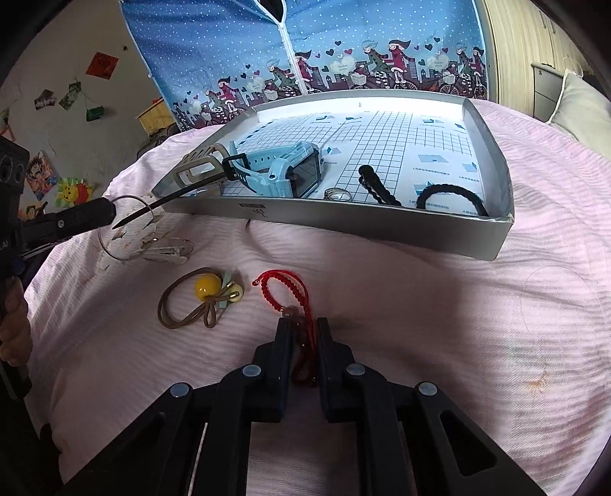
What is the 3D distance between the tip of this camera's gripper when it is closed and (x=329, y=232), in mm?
61

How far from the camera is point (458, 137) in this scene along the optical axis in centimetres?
18.2

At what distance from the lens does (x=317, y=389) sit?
0.093 meters

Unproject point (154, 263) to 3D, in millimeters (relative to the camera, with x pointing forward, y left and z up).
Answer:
(192, 140, 2)

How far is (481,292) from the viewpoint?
3.60 inches

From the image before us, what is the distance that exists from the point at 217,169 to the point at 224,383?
0.196 meters

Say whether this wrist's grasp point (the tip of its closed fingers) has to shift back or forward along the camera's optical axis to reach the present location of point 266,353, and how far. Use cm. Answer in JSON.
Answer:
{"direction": "back", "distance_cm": 3.9}

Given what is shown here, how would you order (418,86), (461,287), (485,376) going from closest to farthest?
(485,376) → (461,287) → (418,86)

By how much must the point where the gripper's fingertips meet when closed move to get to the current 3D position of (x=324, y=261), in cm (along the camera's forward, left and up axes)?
(0.4, -1.2, 3.9)

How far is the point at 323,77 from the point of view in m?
0.679

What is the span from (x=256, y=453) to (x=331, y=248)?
0.376ft

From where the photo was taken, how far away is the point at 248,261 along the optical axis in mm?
152

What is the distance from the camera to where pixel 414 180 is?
0.158m

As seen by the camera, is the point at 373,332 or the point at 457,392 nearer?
the point at 457,392

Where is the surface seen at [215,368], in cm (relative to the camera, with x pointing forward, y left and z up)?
(11.0, 4.6, -5.4)

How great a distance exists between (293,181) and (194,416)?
0.149m

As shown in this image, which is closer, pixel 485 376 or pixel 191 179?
pixel 485 376

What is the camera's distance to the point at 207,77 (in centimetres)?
74.6

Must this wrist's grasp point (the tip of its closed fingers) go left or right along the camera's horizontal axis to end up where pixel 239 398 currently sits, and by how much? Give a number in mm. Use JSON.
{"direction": "left", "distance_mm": 20}

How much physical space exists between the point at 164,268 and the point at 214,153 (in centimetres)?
13.8

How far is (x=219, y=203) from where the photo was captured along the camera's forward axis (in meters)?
0.183

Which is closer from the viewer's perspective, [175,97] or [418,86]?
[418,86]

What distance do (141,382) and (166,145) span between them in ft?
1.763

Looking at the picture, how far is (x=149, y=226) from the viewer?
243 millimetres

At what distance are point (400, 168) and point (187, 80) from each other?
118.6 cm

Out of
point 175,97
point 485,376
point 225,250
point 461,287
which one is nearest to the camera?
point 485,376

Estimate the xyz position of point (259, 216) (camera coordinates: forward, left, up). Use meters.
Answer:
(0.173, 0.032, 0.037)
